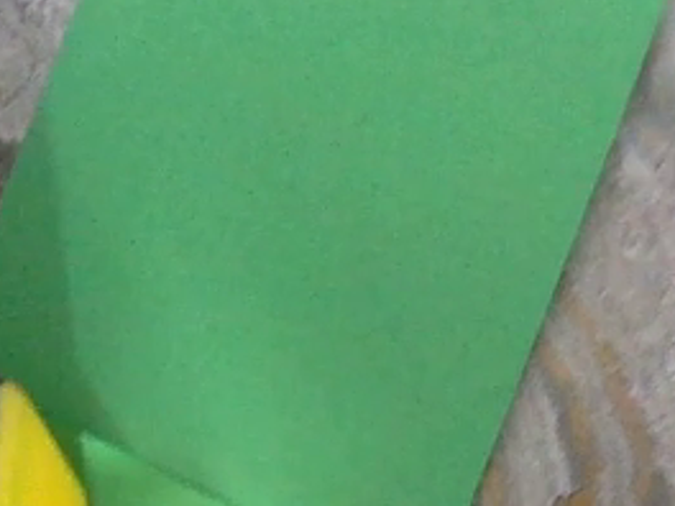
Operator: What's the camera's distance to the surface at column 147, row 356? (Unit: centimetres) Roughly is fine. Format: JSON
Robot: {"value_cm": 17}
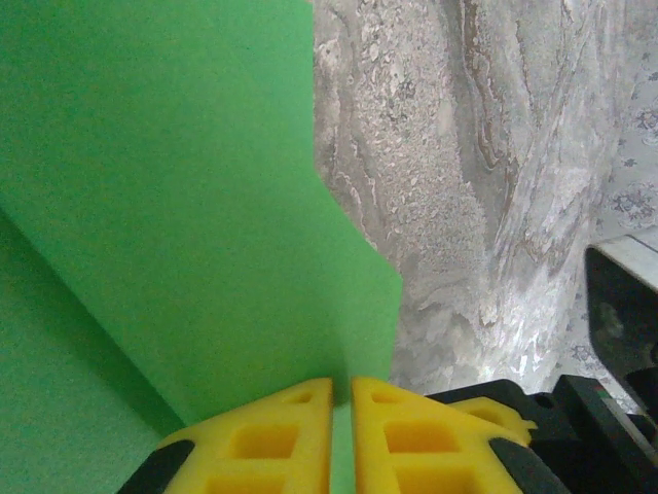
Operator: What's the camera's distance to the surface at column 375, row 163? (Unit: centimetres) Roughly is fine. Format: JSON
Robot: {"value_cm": 12}
